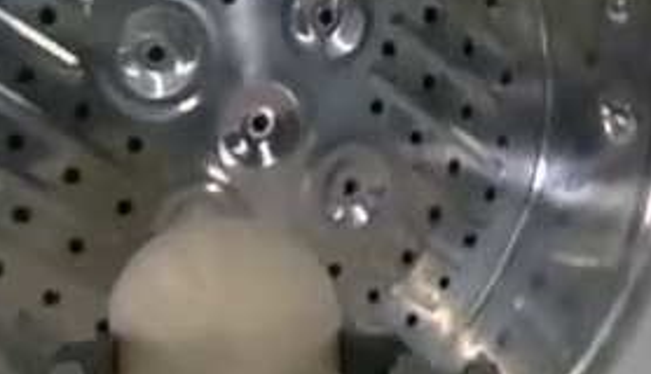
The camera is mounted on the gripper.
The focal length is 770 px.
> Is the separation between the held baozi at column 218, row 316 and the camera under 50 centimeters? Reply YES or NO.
YES.
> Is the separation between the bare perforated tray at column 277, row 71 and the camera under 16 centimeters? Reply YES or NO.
NO.
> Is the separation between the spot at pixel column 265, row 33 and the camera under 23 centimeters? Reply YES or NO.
NO.
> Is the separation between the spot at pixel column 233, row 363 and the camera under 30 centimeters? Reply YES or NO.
YES.
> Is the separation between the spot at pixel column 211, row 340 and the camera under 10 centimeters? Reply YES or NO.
NO.
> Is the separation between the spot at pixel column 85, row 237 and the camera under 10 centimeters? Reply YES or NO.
NO.
